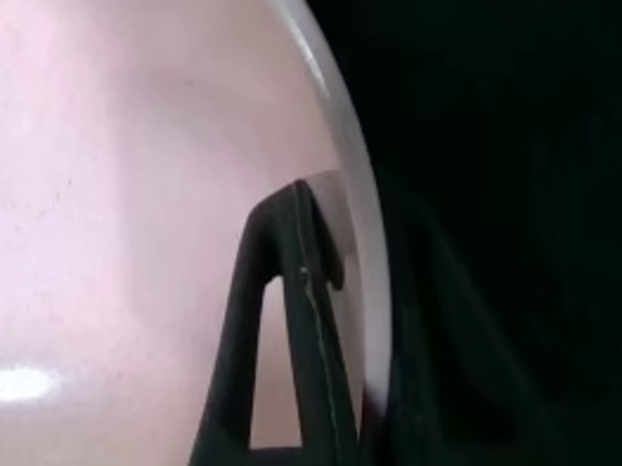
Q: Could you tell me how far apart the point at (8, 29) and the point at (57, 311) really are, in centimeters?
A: They're about 5.4 cm apart.
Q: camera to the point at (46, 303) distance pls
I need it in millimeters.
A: About 147 mm.
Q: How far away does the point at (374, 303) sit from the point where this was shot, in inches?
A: Maybe 3.4 in.
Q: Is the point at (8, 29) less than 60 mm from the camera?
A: no
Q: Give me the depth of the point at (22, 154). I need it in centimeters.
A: Looks like 13.6 cm.
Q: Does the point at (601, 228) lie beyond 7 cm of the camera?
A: yes
